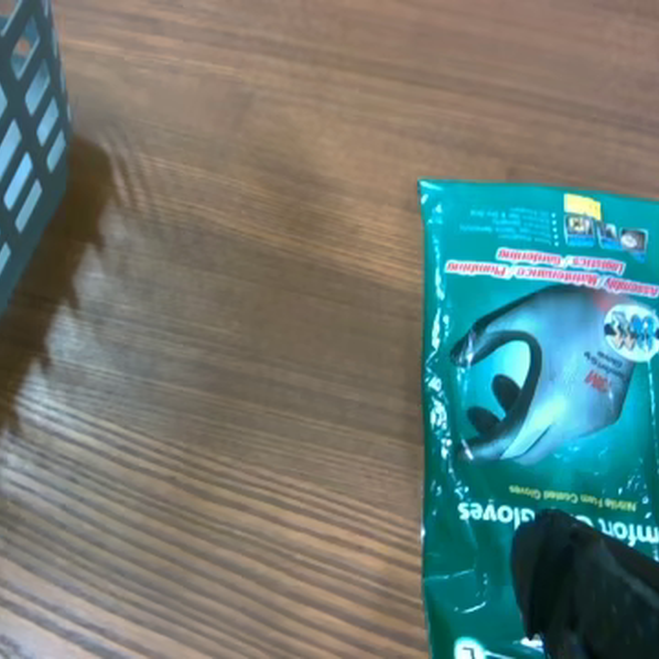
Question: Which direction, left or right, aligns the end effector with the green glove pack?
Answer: right

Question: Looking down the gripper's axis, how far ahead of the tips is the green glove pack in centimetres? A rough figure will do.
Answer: ~19 centimetres

